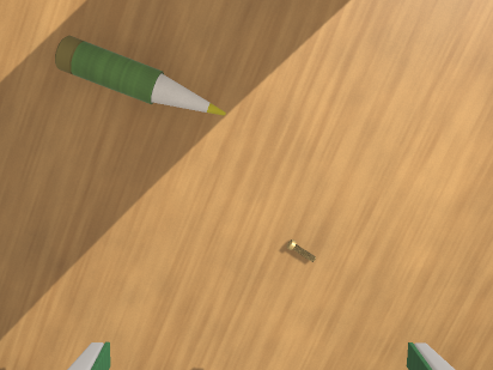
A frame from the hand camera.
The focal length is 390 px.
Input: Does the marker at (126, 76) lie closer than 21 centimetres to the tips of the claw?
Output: Yes.
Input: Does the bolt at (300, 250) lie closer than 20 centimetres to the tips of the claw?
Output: Yes.
